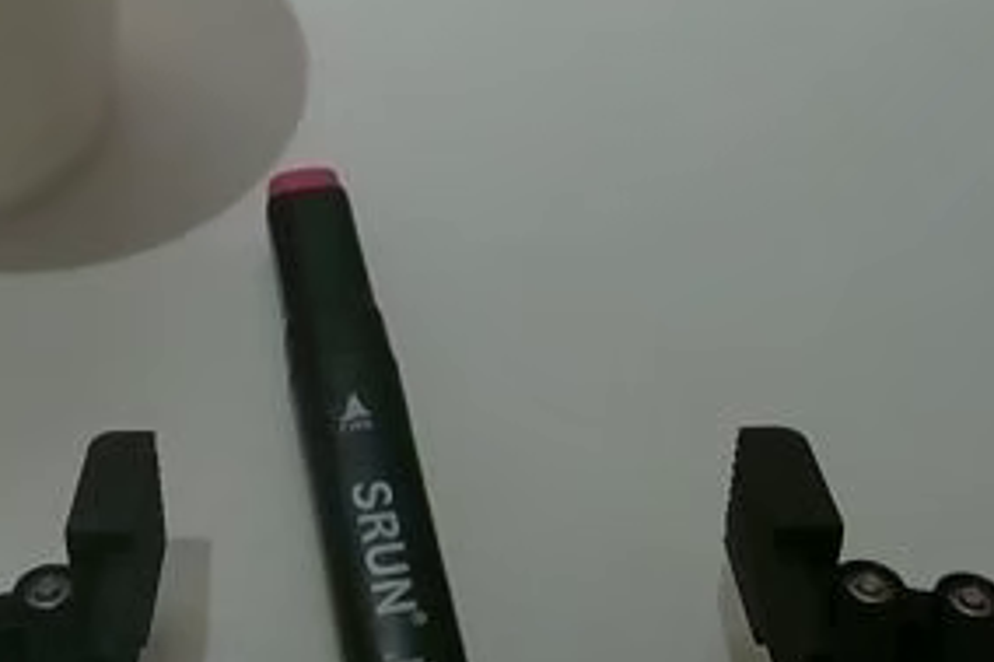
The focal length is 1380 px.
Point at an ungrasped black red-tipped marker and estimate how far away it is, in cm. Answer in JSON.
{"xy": [344, 373], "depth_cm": 20.1}
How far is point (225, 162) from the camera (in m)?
0.246
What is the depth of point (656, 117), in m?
0.259
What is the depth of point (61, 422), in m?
0.211
